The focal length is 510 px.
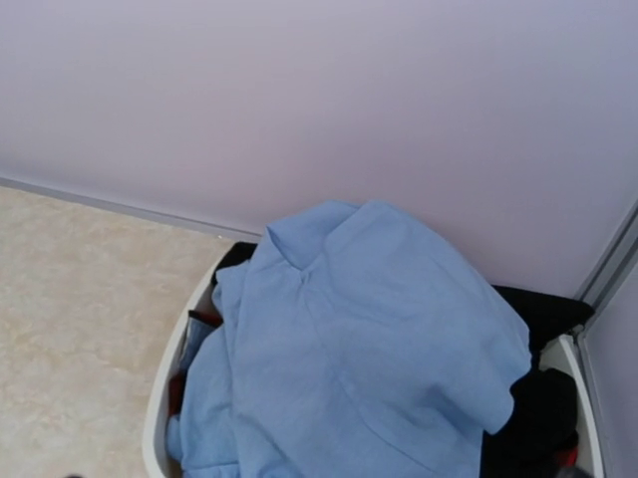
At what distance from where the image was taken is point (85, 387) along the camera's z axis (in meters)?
0.439

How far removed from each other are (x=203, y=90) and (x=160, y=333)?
26.6 centimetres

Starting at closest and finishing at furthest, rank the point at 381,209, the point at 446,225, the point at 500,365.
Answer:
1. the point at 500,365
2. the point at 381,209
3. the point at 446,225

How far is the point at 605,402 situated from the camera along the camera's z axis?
0.538 meters

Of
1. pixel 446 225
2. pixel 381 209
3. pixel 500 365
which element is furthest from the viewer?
pixel 446 225

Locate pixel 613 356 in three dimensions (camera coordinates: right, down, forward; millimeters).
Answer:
(361, 141, 553)

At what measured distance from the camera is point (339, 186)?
589 mm

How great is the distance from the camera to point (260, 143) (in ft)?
1.878

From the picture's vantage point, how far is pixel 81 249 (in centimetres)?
57.2

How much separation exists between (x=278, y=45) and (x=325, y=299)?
0.274 m

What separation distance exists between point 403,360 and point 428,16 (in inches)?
12.74

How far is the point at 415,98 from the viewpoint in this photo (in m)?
0.509

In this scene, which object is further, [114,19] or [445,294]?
[114,19]

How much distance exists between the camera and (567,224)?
0.566 meters

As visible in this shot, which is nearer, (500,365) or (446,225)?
(500,365)

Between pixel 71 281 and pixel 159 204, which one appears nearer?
pixel 71 281

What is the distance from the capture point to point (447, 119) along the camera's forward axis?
1.696 ft

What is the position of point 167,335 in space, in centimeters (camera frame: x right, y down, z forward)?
(-14.8, 9.7, 50.1)

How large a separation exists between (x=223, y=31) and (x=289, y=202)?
0.708 feet

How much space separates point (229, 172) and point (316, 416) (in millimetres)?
350

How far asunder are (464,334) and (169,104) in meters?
0.409

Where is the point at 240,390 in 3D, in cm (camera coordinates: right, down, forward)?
(-5.4, 11.1, 36.2)

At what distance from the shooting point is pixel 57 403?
42.1 centimetres
